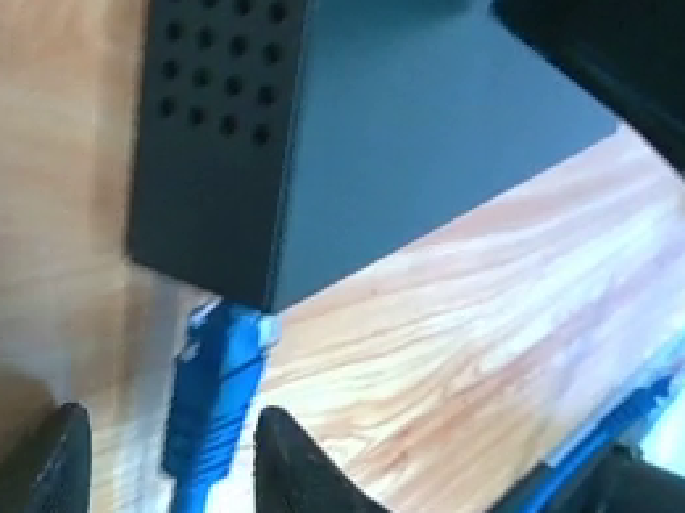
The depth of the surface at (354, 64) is 13.4cm.
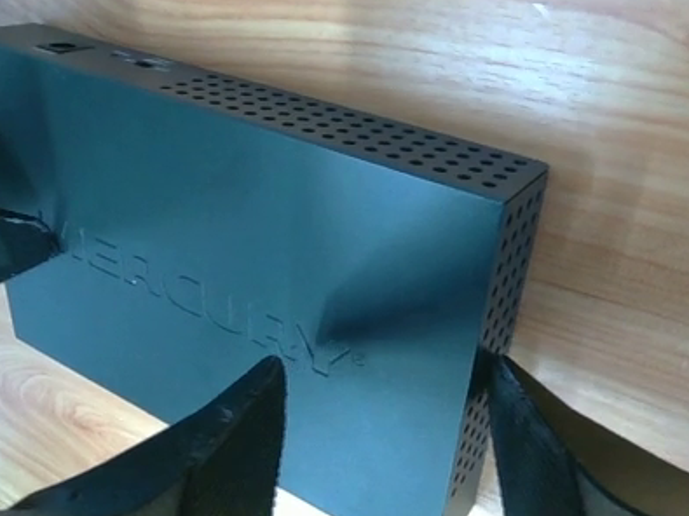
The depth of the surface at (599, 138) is 12.7cm.
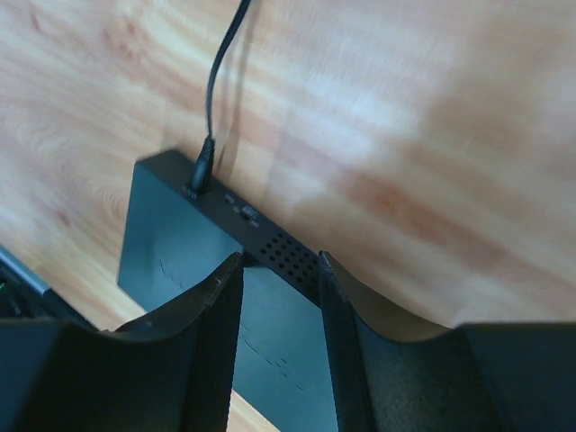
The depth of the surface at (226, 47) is 14.0cm.
